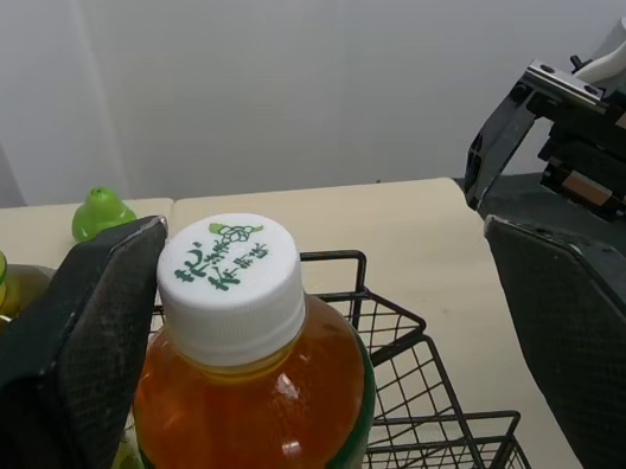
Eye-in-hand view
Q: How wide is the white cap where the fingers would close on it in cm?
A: Approx. 2.6 cm.
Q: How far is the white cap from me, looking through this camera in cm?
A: Approx. 8.5 cm.
